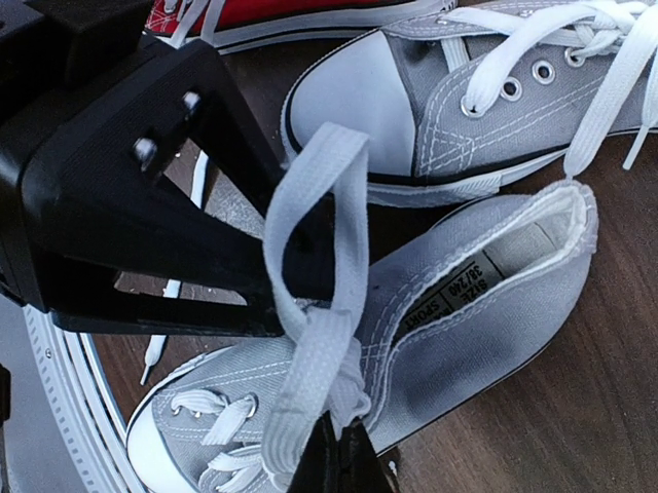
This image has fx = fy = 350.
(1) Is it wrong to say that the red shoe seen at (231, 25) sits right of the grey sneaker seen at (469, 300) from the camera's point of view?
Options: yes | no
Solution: yes
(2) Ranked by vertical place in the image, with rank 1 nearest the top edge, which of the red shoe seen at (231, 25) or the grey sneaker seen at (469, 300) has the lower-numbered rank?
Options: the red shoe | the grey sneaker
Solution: the red shoe
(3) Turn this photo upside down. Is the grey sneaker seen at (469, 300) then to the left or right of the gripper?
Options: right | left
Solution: left
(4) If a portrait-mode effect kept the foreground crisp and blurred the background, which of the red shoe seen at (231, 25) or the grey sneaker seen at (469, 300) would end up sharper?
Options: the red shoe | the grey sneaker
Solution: the grey sneaker
